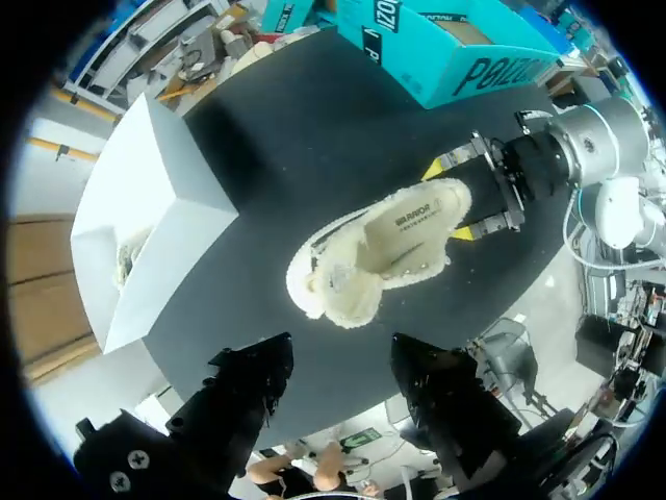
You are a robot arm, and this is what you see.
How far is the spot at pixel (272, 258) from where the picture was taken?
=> Roughly 30.2 centimeters.
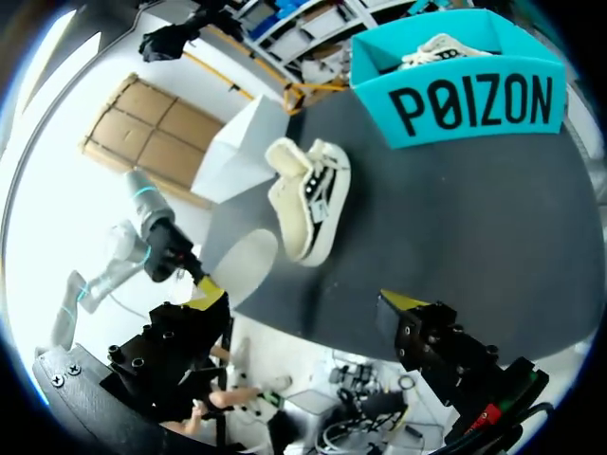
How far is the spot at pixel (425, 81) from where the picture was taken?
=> Roughly 18.0 centimeters.
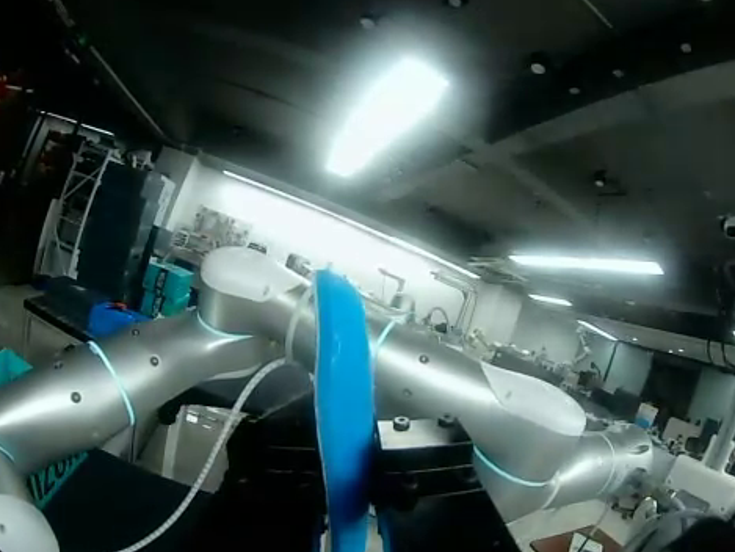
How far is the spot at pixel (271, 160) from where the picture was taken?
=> Roughly 478.3 centimeters.
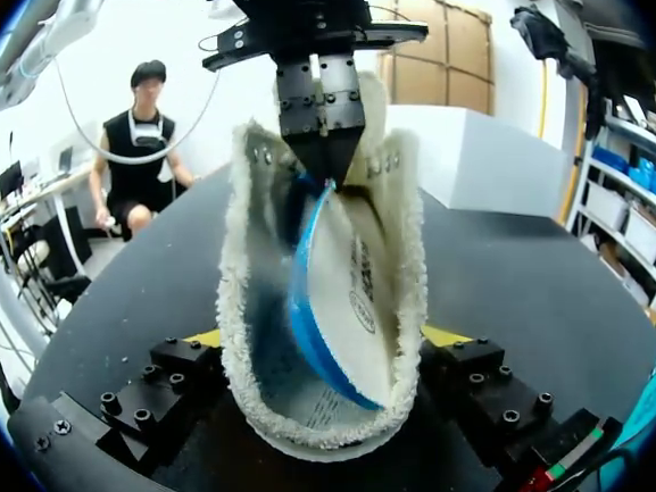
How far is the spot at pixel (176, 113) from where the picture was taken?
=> Roughly 120.8 centimeters.
